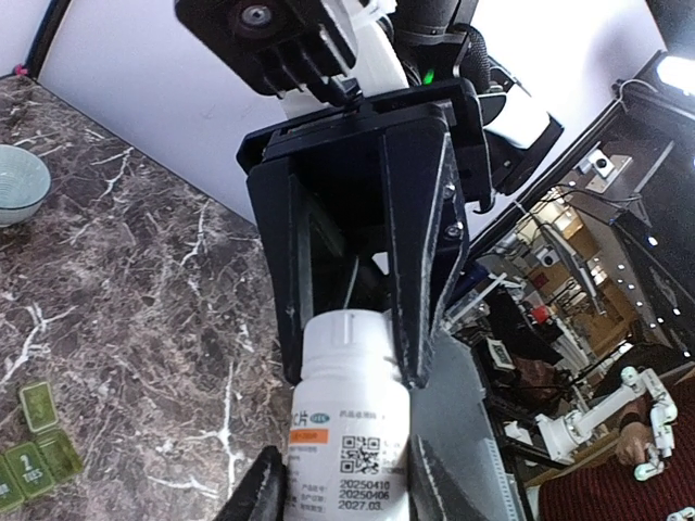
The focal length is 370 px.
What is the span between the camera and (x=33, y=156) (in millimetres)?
322

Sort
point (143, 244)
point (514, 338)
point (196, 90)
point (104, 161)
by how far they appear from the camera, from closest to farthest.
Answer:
1. point (143, 244)
2. point (104, 161)
3. point (196, 90)
4. point (514, 338)

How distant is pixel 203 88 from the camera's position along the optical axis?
594mm

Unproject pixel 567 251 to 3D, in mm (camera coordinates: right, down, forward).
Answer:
(500, -24, 710)

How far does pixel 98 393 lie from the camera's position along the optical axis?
28.3cm

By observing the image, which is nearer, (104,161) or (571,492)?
(104,161)

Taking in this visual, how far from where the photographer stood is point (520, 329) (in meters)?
3.24

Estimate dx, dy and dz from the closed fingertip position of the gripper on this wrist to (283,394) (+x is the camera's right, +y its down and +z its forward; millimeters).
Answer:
(-71, 113, 355)

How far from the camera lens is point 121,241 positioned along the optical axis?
425mm

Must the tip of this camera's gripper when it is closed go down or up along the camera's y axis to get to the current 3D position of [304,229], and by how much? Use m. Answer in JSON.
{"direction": "up", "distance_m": 0.065}

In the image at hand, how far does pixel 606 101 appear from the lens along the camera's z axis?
2.024ft

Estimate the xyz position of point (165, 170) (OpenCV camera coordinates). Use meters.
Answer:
(-0.305, -0.161, 0.598)

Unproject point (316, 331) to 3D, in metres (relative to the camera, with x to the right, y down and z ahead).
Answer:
(-0.006, 0.019, 0.103)

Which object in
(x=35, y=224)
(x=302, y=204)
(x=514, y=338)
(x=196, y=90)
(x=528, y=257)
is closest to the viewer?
(x=302, y=204)

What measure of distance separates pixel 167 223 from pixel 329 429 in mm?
510

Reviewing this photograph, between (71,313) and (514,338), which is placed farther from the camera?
(514,338)

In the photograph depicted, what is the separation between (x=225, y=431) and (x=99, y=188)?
37.7 cm

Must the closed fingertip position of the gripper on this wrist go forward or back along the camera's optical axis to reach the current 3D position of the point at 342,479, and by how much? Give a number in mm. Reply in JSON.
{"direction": "back", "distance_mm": 18}

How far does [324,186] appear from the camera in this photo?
14.3 centimetres

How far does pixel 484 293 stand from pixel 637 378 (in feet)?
1.71

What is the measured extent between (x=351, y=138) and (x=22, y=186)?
1.371 feet

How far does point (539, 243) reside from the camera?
2.813 feet

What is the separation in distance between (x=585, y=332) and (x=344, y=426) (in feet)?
17.27

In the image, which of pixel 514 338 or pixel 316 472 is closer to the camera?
pixel 316 472

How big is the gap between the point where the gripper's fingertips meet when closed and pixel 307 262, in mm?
65

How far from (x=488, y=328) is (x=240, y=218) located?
129.90 inches

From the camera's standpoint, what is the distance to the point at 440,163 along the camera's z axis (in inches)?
4.18
